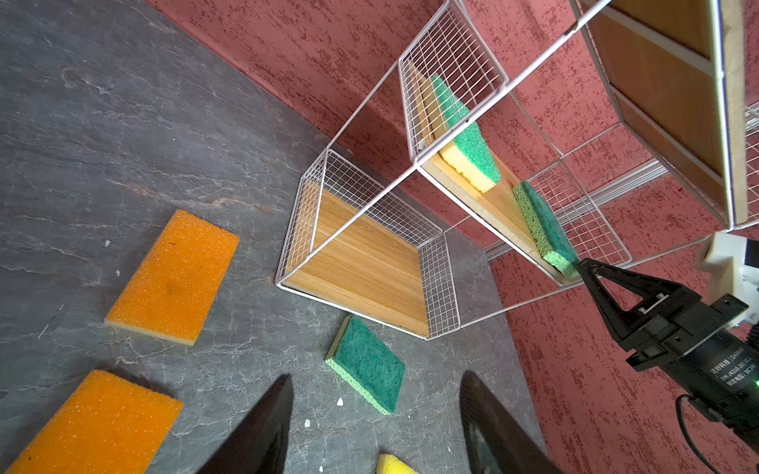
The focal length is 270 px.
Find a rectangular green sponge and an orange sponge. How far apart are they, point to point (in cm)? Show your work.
Rectangular green sponge: pixel (554, 247), depth ≈ 30.6 cm
Orange sponge: pixel (162, 307), depth ≈ 23.8 cm
Difference across the image ≈ 39.8 cm
Depth difference = 30.6 - 23.8 = 6.8 cm
Straight-line distance = sqrt(difference across the image^2 + depth difference^2) = sqrt(39.8^2 + 6.8^2) = 40.4 cm
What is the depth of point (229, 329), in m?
0.286
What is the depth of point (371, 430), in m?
0.346
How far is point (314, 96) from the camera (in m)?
0.549
